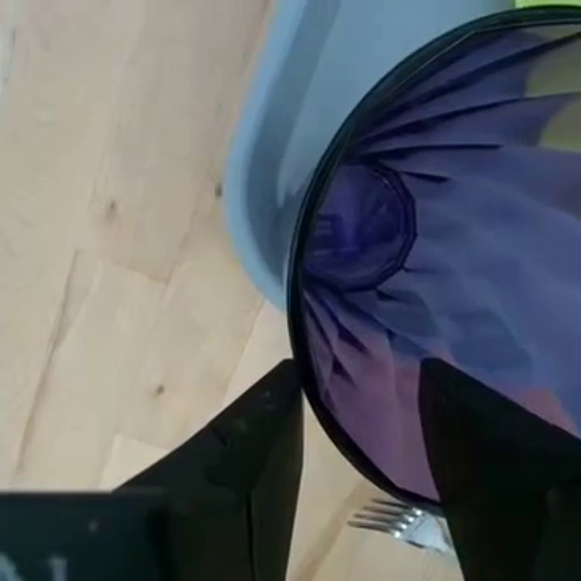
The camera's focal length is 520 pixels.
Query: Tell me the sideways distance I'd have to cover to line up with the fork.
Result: Right 3.1 cm
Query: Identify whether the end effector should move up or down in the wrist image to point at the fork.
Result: Down
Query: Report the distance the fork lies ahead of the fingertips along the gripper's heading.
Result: 15.4 cm
